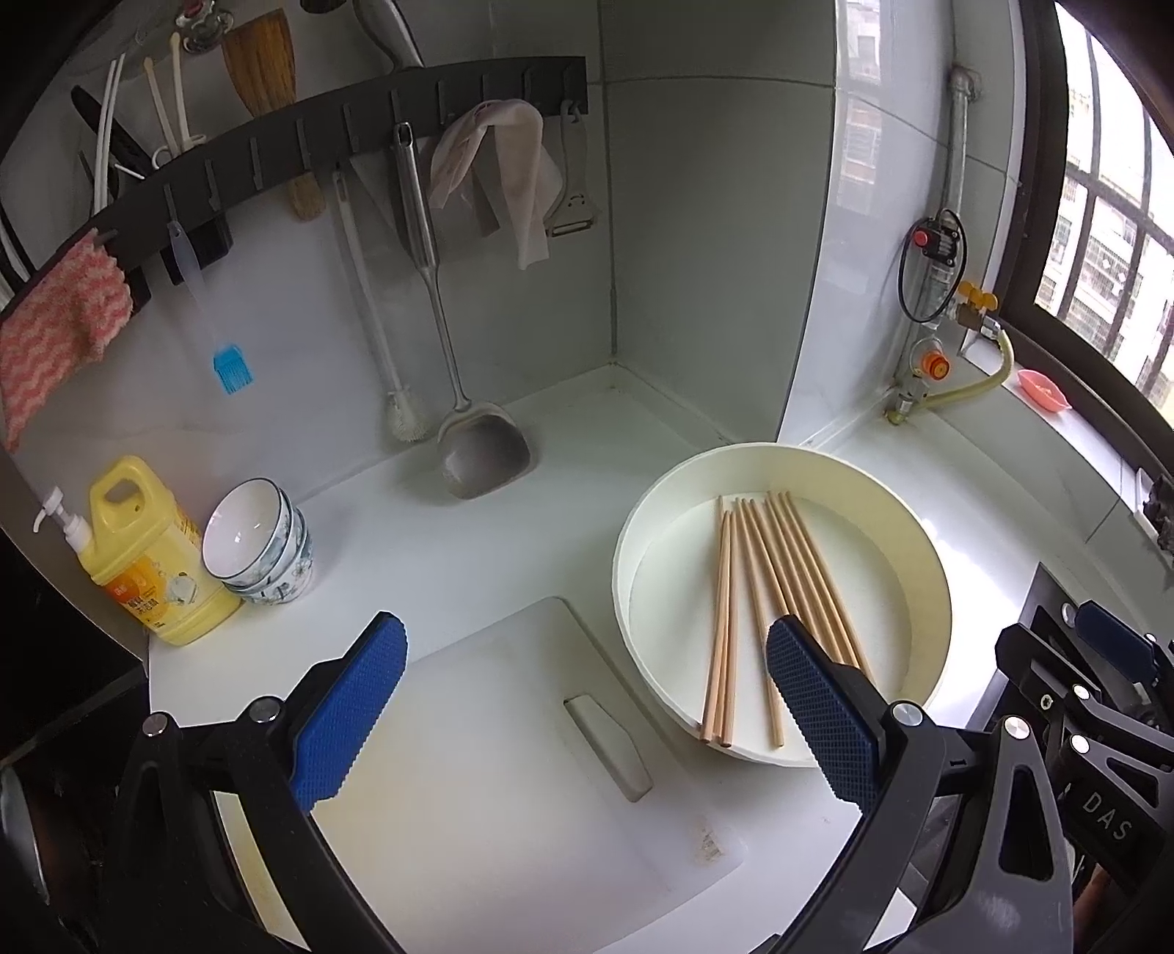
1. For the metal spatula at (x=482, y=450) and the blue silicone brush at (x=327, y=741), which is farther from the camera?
the metal spatula
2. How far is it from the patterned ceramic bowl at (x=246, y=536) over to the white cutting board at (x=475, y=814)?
approx. 341 millimetres
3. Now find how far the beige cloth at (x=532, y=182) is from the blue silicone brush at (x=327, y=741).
approx. 393 millimetres
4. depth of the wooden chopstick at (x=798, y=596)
approx. 333 millimetres
